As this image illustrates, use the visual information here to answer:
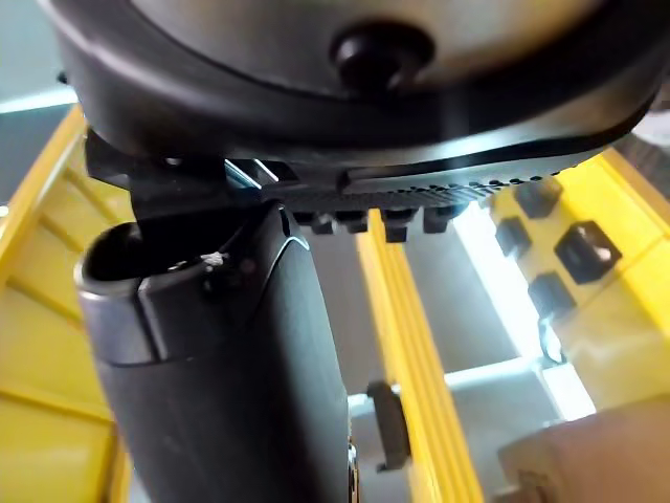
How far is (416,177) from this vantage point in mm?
72

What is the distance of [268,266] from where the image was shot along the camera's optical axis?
6.4 cm

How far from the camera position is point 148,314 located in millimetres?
50

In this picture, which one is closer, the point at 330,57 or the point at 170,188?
the point at 330,57

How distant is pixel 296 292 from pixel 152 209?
0.036m

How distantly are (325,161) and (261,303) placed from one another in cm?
2.9

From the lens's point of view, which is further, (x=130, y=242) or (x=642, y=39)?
(x=130, y=242)

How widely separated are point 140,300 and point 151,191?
0.029m

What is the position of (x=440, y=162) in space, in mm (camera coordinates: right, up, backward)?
(21, 19, -66)

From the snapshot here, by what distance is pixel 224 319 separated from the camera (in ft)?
0.177

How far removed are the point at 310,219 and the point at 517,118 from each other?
0.233 ft

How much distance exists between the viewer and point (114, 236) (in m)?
0.067

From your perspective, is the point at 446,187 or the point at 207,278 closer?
the point at 207,278

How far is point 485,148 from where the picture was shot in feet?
0.194

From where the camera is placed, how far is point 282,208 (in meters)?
0.080

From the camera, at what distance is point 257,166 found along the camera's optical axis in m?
0.075

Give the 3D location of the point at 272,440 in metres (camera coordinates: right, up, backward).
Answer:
(-0.014, -0.037, -0.063)

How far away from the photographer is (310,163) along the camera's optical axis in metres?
0.063

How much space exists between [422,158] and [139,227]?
6.1 cm

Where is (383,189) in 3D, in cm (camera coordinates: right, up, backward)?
(1.0, 1.6, -7.5)
